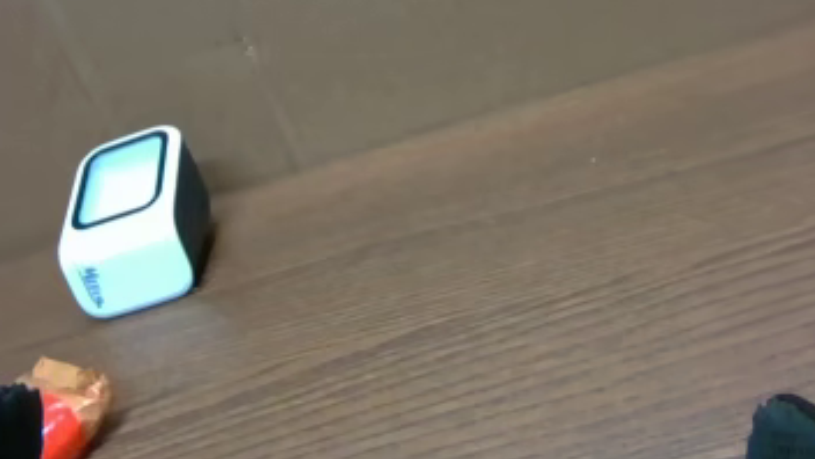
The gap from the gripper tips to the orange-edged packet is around 40.3cm.
